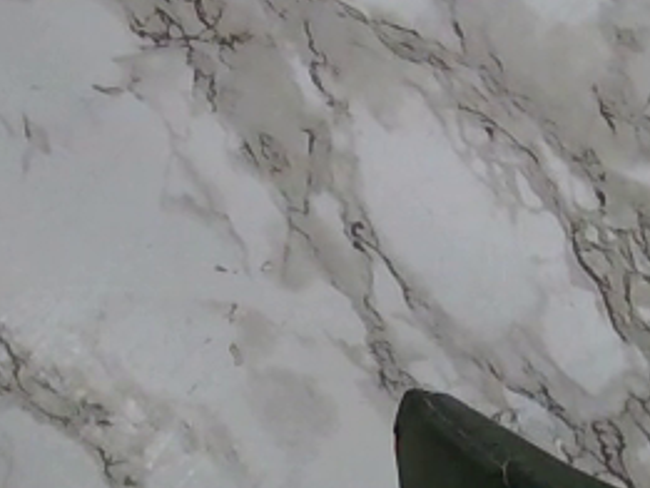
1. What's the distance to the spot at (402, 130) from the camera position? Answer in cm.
about 31.7 cm
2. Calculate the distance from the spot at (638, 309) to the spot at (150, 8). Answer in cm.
about 17.8 cm
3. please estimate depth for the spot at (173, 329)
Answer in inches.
about 11.1 in
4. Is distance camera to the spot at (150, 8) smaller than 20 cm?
no
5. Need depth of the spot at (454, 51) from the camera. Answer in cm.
about 33.0 cm
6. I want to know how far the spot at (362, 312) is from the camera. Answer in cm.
about 29.6 cm
